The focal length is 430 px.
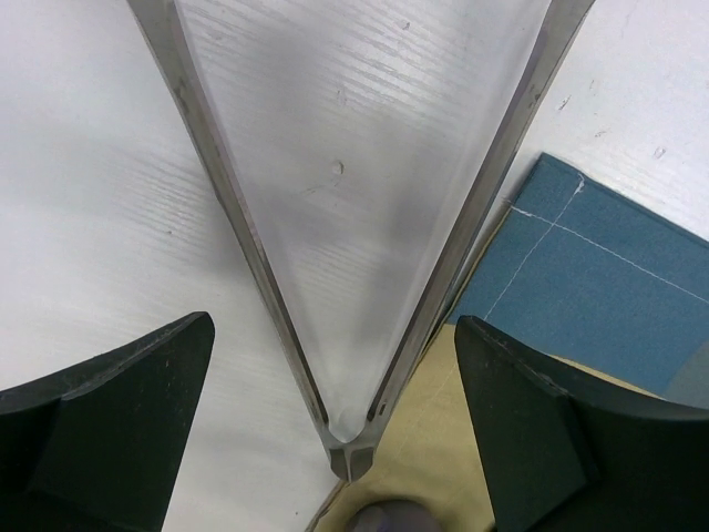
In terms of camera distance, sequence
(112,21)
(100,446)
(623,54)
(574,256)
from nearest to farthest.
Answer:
(100,446) < (112,21) < (623,54) < (574,256)

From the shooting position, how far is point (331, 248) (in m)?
0.183

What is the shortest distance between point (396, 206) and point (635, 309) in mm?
135

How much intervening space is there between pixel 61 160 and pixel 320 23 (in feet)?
0.347

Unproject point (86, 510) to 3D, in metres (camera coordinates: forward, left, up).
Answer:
(0.081, 0.050, -0.045)

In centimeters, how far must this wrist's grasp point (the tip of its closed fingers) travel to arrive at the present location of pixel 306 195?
5.4

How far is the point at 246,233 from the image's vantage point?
17.6 centimetres

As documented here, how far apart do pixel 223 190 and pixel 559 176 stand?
0.135m

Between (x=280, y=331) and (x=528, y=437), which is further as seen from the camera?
(x=280, y=331)

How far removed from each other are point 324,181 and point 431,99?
0.051 meters

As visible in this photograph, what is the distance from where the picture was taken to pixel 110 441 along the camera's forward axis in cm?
8.8

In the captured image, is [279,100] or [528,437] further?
[279,100]

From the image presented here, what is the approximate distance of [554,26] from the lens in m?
0.154

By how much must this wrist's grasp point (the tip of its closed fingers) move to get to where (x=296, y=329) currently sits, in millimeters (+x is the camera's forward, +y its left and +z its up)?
(49, 19, -9)

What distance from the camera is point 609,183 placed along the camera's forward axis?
0.602 ft

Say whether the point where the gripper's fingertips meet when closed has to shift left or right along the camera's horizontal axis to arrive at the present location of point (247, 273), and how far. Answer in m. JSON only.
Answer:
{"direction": "left", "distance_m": 0.038}

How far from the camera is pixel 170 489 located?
118 mm

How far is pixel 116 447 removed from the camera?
9.1cm

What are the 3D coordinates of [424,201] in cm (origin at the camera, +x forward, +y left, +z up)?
(17.8, -3.1, 2.9)

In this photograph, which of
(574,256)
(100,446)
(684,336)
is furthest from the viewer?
(684,336)

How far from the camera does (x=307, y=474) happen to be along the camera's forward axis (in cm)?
24.2

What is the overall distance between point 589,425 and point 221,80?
149 millimetres

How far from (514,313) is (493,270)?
0.027 meters

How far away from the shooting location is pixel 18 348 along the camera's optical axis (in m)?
0.189

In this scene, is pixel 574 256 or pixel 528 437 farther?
pixel 574 256

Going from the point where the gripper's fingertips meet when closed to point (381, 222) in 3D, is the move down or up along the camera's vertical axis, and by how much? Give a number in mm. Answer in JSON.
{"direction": "up", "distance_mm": 38}

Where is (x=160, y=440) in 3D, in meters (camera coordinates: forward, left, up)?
(0.111, 0.049, -0.043)
